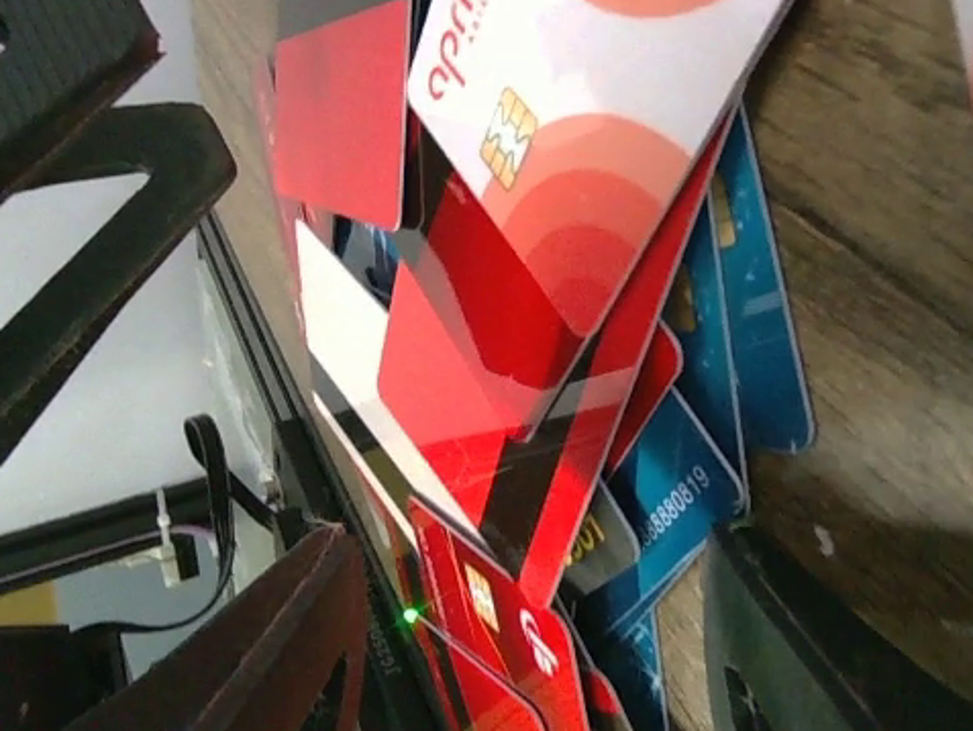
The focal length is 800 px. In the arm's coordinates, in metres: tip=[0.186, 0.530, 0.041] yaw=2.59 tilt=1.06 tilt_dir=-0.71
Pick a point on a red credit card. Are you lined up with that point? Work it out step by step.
Red credit card: at (478, 605)
Spot straight below the gripper: (649, 534)
Error right in the picture ~ -0.039 m
Error up in the picture ~ -0.037 m
Picture right, in the arm's axes = (cos(yaw), sin(yaw)) = (cos(2.59), sin(2.59)) = (-0.852, 0.524)
Picture up, in the arm's axes = (-sin(yaw), cos(yaw)) = (-0.524, -0.852)
Move = error right * picture right + error up * picture up = -0.039 * (-0.852, 0.524) + (-0.037) * (-0.524, -0.852) = (0.053, 0.011) m
New position = tip + move = (0.186, 0.530) + (0.053, 0.011) = (0.239, 0.541) m
Length of the move = sqrt(0.053**2 + 0.011**2) = 0.054 m
Lined up (within 0.02 m)? 0.054 >= 0.02, so no
